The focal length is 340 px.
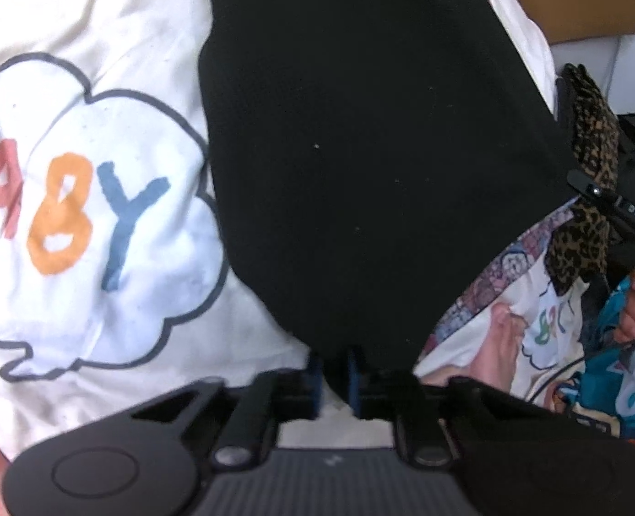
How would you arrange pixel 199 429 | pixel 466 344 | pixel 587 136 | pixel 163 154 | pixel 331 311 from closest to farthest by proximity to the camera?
pixel 199 429
pixel 163 154
pixel 331 311
pixel 466 344
pixel 587 136

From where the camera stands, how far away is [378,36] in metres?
0.17

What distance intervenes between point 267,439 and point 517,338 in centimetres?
32.1

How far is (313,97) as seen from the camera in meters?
0.16

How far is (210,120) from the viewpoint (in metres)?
0.14

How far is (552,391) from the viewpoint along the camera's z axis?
14.98 inches

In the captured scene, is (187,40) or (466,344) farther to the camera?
(466,344)

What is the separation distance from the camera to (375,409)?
91 mm

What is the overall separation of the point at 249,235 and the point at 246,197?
0.02 m

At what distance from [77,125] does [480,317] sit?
283 mm

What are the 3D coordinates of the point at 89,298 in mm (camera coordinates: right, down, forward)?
(-91, 15, 111)

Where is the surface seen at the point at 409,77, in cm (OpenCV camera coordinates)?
(5.6, -11.4, 18.4)

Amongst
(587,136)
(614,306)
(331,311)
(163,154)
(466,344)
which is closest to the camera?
(163,154)

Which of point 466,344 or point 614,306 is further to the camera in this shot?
point 614,306

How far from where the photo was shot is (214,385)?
0.280 ft

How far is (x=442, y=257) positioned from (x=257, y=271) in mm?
116

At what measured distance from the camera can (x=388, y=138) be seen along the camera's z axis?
0.586ft

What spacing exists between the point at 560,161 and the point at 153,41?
14.14 inches

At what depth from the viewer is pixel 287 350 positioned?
0.531 ft

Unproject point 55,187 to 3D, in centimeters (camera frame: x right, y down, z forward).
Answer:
(-10.6, -3.0, 10.3)

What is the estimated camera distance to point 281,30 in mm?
146

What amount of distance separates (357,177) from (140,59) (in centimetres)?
12.5

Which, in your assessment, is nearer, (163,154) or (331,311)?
(163,154)
